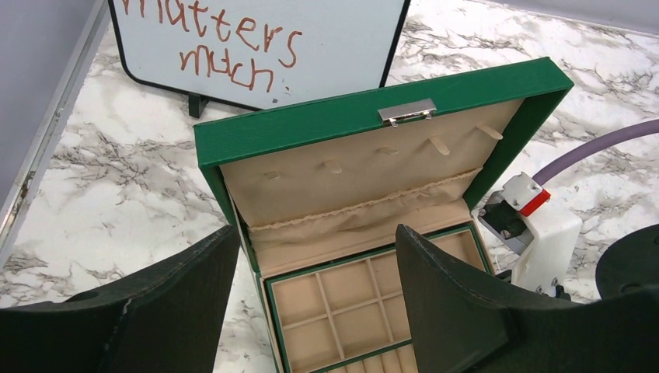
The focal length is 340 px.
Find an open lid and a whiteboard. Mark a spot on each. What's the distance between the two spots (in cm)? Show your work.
Open lid: at (350, 163), depth ≈ 23.9 cm
Whiteboard: at (257, 40), depth ≈ 34.9 cm
Difference across the image ≈ 16.5 cm
Depth difference = 34.9 − 23.9 = 11.0 cm
Distance = √(difference across the image² + depth difference²) = √(16.5² + 11.0²) = 19.8 cm
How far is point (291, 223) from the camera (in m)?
0.279
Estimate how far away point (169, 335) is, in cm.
8.4
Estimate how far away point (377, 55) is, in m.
0.341
